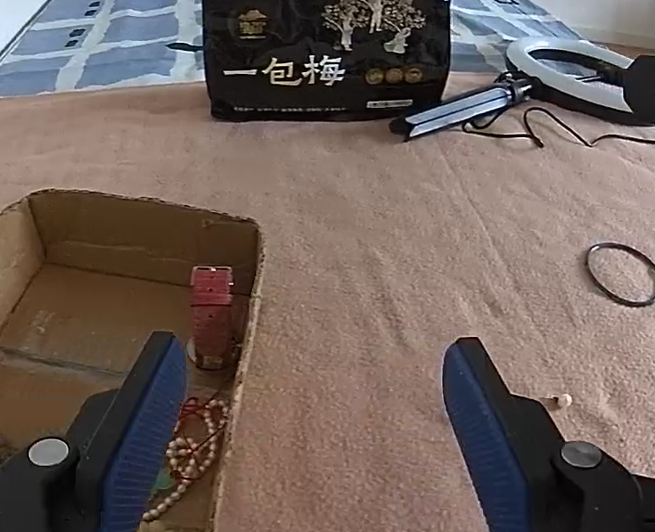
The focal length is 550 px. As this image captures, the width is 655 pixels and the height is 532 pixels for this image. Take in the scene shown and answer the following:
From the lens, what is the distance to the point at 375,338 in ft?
1.10

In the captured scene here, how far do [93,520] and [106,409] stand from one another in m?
0.02

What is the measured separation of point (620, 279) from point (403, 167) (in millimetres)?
212

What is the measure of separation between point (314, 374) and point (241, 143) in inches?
10.17

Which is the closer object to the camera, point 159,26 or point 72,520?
point 72,520

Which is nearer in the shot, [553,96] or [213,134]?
[213,134]

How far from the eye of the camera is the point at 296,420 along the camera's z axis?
0.955ft

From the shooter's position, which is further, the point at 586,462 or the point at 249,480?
the point at 249,480

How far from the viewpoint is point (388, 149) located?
0.50 m

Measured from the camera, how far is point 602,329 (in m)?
0.35

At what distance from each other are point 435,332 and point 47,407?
9.29 inches

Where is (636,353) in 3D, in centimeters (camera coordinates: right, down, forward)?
(21.0, 6.4, 33.0)

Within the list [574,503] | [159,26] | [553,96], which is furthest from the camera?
[159,26]

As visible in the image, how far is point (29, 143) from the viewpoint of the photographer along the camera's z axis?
46.8cm

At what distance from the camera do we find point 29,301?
321mm

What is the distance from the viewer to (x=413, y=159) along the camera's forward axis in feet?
1.60

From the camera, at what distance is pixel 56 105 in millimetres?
515

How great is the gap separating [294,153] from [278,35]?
11.2 centimetres

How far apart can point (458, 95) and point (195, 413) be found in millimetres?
415

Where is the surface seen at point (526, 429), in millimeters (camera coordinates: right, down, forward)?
(31, 26, 80)

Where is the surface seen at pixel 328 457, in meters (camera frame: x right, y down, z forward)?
(0.001, 0.100, 0.275)

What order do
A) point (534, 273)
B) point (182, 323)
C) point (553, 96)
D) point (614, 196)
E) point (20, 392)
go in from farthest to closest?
point (553, 96), point (614, 196), point (534, 273), point (182, 323), point (20, 392)

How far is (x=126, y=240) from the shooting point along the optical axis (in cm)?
33.5
